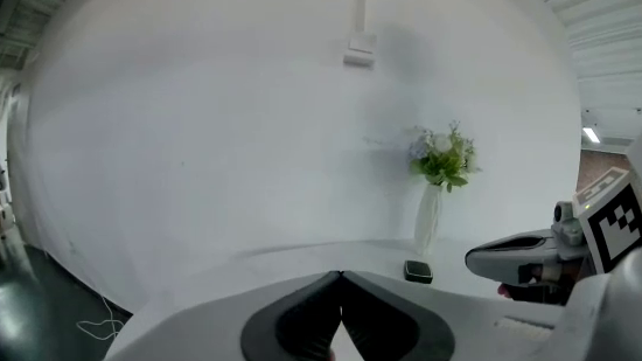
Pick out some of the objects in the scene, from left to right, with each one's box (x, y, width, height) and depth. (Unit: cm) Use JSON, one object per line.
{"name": "small black square device", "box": [404, 261, 29, 23], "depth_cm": 37.3}
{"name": "green and white bouquet", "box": [409, 122, 72, 71], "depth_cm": 40.3}
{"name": "white vase", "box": [414, 183, 30, 73], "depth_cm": 45.0}

